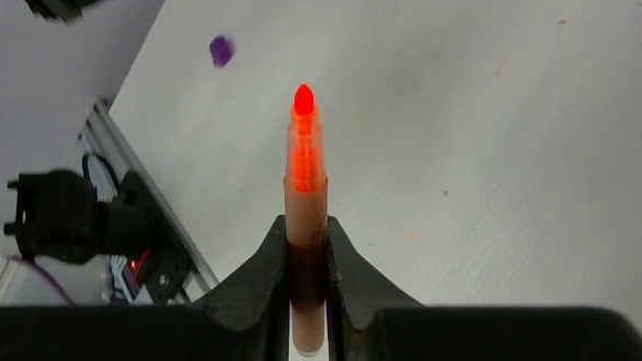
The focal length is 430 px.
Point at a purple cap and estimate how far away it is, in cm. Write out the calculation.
Location: (220, 47)
Endpoints: (218, 37), (225, 64)
Span in pixels = sqrt((225 - 218)**2 + (64 - 37)**2) = 28 px
True span ~ 3.5 cm
Distance = focal length * true span / span in pixels = 430 * 3.5 / 28 = 53.8 cm
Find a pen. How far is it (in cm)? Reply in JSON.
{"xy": [304, 179], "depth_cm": 10.3}
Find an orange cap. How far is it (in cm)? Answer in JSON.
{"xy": [304, 138], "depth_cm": 9.7}
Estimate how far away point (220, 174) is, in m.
0.477
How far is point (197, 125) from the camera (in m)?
0.526
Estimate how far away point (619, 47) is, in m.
0.260
